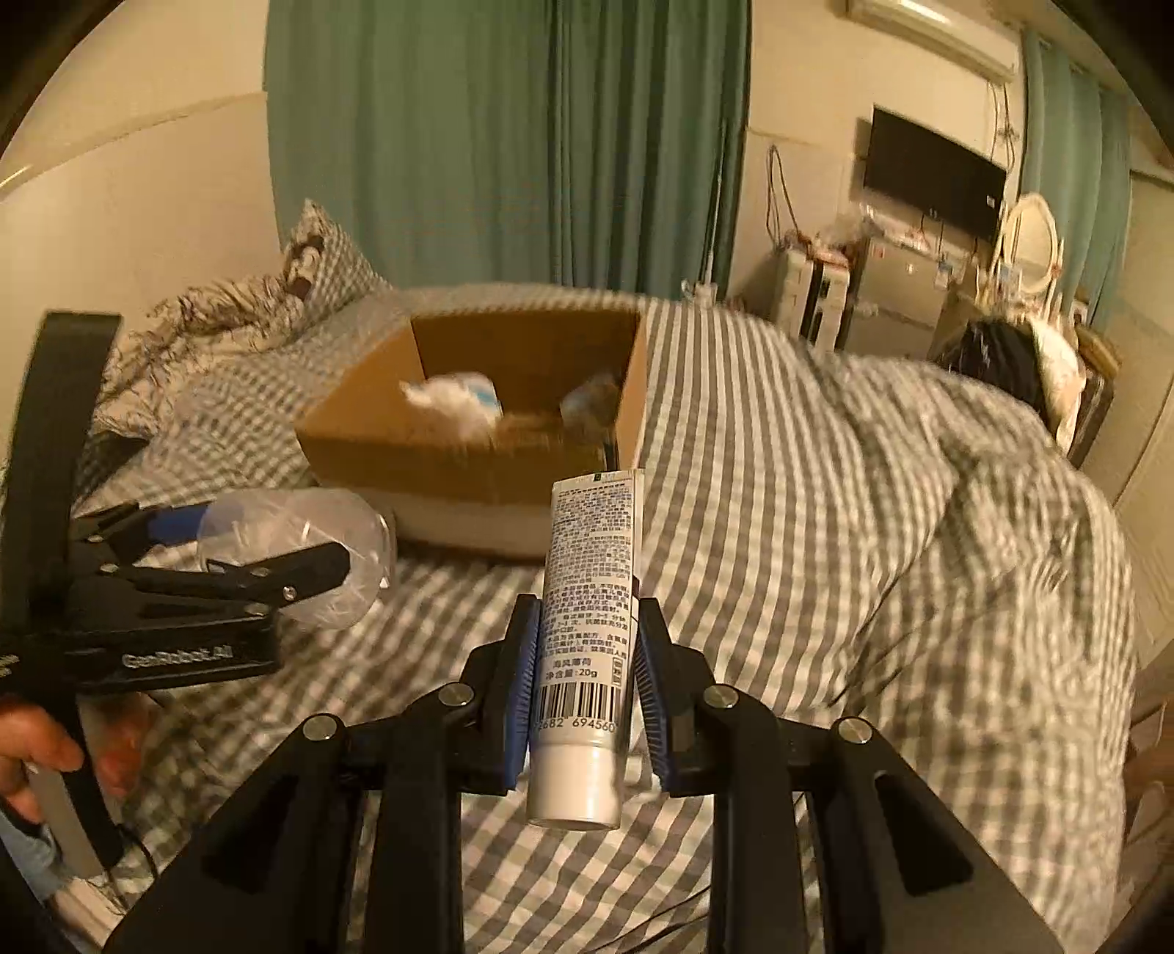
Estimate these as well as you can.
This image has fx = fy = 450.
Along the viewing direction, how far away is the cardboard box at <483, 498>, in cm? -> ~25.8 cm
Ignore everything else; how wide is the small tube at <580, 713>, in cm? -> ~2.1 cm
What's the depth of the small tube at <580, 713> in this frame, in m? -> ~0.084 m
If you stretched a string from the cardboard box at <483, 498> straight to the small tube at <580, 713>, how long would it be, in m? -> ~0.188 m
